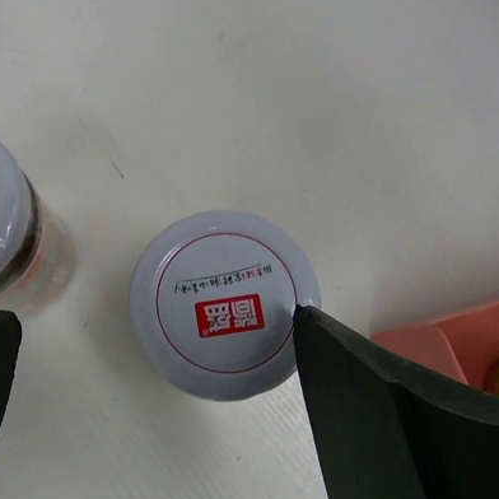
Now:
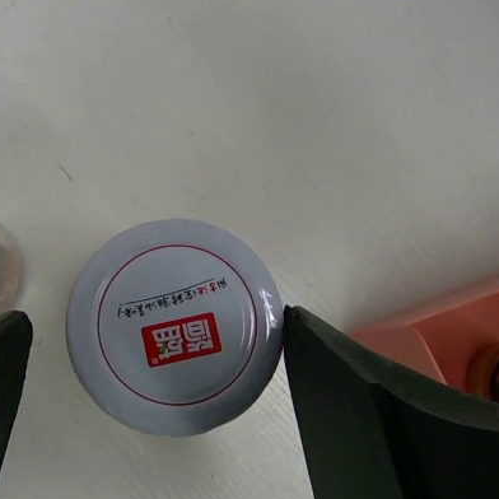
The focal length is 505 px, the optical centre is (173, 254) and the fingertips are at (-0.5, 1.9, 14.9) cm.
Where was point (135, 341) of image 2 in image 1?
[189, 314]
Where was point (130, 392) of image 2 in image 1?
[182, 359]
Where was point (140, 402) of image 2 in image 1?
[190, 368]
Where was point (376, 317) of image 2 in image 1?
[401, 320]
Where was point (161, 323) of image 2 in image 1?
[213, 300]
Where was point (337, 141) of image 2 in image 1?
[369, 156]
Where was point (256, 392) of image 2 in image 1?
[291, 368]
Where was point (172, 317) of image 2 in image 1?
[222, 295]
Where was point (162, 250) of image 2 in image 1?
[216, 236]
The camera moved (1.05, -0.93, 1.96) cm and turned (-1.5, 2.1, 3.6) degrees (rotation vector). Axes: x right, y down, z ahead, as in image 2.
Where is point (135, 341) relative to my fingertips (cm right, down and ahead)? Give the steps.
In image 1: (189, 314)
Lens distortion: small
Without the rotation = (189, 314) rotated by (1.5, -2.1, -3.6) degrees = (174, 300)
Shift in y = 300 − 341 = -41 px
Pixels from centre = 300 − 254 = 46 px
Depth = (focal length × move down − pixels from centre × move ahead) / shift = (505 × (-0.93) − 46 × 1.96) / (-41) = (-469.65 − 90.16) / (-41) = -559.81 / (-41) = 13.7 cm
Right of the camera = (x − centre x) × depth / focal length = (135 − 173) × 13.7 / 505 = -1.0 cm
Down from the camera = (y − centre y) × depth / focal length = (341 − 254) × 13.7 / 505 = 2.4 cm
From the fingertips = (right, down, depth) − fingertips = (-1.0, 2.4, 13.7) − (-0.5, 1.9, 14.9) = (-0.5, 0.5, -1.2) cm
Would closing now pinch that exact spot? yes
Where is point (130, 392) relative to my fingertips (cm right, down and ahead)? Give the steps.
In image 1: (182, 359)
Lens distortion: small
Without the rotation = (182, 359) rotated by (1.5, -2.1, -3.6) degrees = (170, 345)
Shift in y = 345 − 392 = -47 px
Pixels from centre = 345 − 254 = 91 px
Depth = (focal length × move down − pixels from centre × move ahead) / shift = (505 × (-0.93) − 91 × 1.96) / (-47) = (-469.65 − 178.36) / (-47) = -648.01 / (-47) = 13.8 cm
Right of the camera = (x − centre x) × depth / focal length = (130 − 173) × 13.8 / 505 = -1.2 cm
Down from the camera = (y − centre y) × depth / focal length = (392 − 254) × 13.8 / 505 = 3.8 cm
From the fingertips = (right, down, depth) − fingertips = (-1.2, 3.8, 13.8) − (-0.5, 1.9, 14.9) = (-0.7, 1.9, -1.1) cm
Would closing now pinch that exact spot? yes
